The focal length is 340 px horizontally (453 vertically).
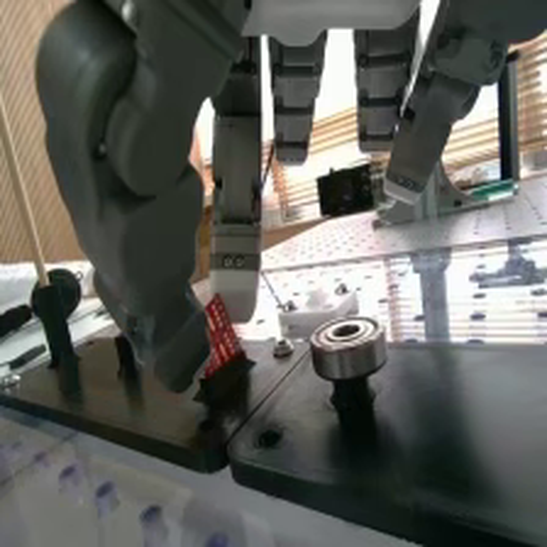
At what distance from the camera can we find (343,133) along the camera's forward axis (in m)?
2.751

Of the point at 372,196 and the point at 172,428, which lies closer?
the point at 172,428

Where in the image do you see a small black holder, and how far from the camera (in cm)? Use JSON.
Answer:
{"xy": [225, 379], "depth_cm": 13.6}

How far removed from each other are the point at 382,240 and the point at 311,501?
13.32 inches

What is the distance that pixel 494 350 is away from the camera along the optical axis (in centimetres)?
11.3

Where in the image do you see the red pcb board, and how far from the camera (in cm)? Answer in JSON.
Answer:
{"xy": [220, 333], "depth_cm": 14.3}

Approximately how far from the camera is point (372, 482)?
7.7cm

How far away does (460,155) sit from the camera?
7.253 ft

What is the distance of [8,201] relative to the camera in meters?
2.133

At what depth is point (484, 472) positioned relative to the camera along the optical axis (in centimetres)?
7.2

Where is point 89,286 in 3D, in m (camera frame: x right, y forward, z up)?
(-0.595, 1.055, -0.034)

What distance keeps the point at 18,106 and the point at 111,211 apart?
2.874m

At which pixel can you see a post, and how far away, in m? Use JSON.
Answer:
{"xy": [355, 406], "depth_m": 0.104}

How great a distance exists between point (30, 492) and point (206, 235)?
3465 millimetres

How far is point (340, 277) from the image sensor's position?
0.283m

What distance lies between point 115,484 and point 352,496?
80mm

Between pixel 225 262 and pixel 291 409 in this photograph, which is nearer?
pixel 291 409

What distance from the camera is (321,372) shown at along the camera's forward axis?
10.4 cm

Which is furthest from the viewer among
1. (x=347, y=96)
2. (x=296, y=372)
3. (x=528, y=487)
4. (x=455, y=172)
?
(x=347, y=96)

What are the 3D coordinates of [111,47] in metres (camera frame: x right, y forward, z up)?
(-0.031, 0.062, 0.032)
